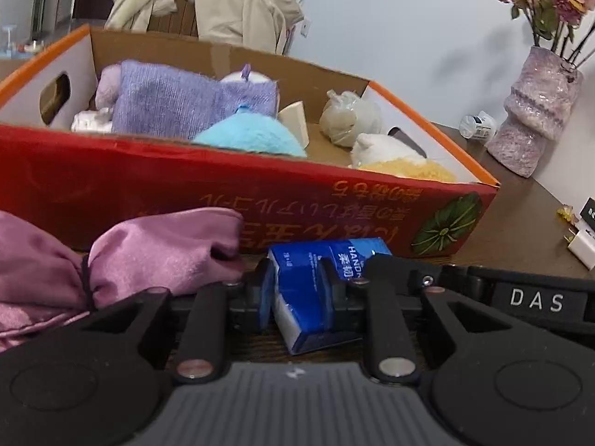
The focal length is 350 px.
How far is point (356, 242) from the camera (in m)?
0.193
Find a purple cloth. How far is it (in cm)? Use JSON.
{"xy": [188, 101], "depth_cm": 24.3}
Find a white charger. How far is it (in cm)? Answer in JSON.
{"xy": [585, 250], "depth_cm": 34.0}
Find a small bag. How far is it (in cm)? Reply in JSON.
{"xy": [348, 117], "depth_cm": 34.9}
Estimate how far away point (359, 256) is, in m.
0.182
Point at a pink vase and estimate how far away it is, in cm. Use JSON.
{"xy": [535, 119], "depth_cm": 51.2}
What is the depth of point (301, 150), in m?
0.237
